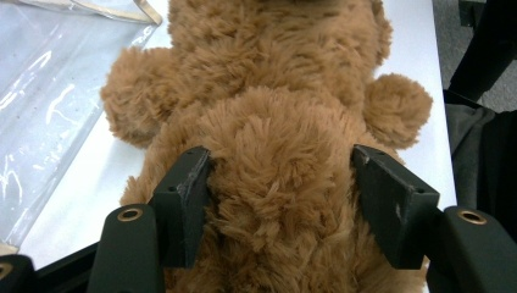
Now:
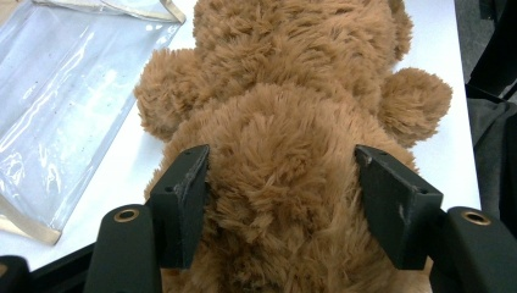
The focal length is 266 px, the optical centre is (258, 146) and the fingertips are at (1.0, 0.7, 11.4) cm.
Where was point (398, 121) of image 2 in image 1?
[372, 126]
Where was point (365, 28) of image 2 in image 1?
[351, 35]
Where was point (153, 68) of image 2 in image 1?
[122, 69]
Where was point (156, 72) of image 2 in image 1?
[127, 73]
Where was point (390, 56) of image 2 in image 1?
[373, 63]
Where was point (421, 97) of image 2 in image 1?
[399, 103]
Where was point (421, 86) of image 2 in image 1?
[400, 92]
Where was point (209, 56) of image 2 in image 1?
[188, 58]
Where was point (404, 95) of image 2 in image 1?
[381, 101]
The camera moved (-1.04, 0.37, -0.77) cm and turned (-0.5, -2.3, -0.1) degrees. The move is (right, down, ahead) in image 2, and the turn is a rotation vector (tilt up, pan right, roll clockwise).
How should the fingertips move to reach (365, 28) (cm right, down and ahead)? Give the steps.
Match in image 1: (351, 35)
Lens distortion: small
With the camera's turn undone = (351, 35) rotated by (0.5, 2.3, 0.1) degrees = (364, 31)
Disparity in y = 31 - 28 = 3 px, too small to triangulate
Depth ≈ 13.3 cm
Right of the camera = (x - centre x) × depth / focal length = (365 - 258) × 13.3 / 266 = 5.4 cm
Down from the camera = (y - centre y) × depth / focal length = (28 - 146) × 13.3 / 266 = -5.9 cm
From the fingertips = (right, down, depth) - fingertips = (5.4, -5.9, 13.3) - (1.0, 0.7, 11.4) = (4.4, -6.6, 1.9) cm
Between the fingers? no
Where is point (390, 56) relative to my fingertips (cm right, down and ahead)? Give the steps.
Match in image 1: (373, 63)
Lens distortion: small, but the shift is too small to rely on once the turn is undone
Depth ≈ 15.4 cm
Right of the camera = (x - centre x) × depth / focal length = (390 - 258) × 15.4 / 266 = 7.6 cm
Down from the camera = (y - centre y) × depth / focal length = (56 - 146) × 15.4 / 266 = -5.2 cm
From the fingertips = (right, down, depth) - fingertips = (7.6, -5.2, 15.4) - (1.0, 0.7, 11.4) = (6.6, -5.9, 4.0) cm
Between the fingers? no
